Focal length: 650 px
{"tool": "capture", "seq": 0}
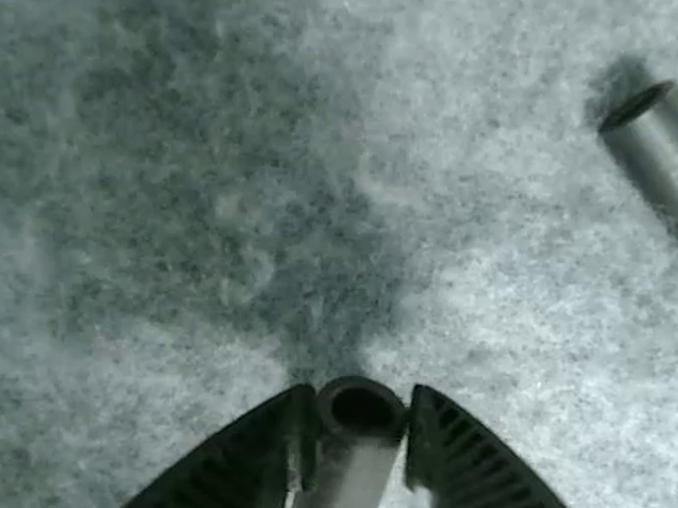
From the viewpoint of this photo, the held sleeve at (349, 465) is 118 mm away.
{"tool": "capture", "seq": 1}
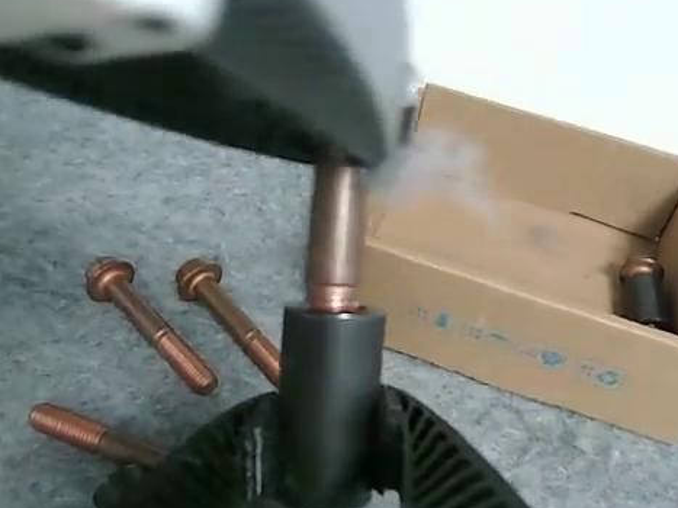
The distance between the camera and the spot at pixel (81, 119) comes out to 381 mm.
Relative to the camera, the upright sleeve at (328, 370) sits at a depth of 117 mm.
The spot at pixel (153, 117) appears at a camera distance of 105 mm.
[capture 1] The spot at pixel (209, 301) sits 274 mm from the camera.
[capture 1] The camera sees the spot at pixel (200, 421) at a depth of 237 mm.
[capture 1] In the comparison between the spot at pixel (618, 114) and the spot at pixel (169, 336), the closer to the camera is the spot at pixel (169, 336).
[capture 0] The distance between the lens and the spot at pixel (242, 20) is 136 mm.
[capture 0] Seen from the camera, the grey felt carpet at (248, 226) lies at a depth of 137 mm.
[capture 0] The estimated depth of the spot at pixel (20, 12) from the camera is 132 mm.
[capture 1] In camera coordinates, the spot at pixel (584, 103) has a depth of 430 mm.
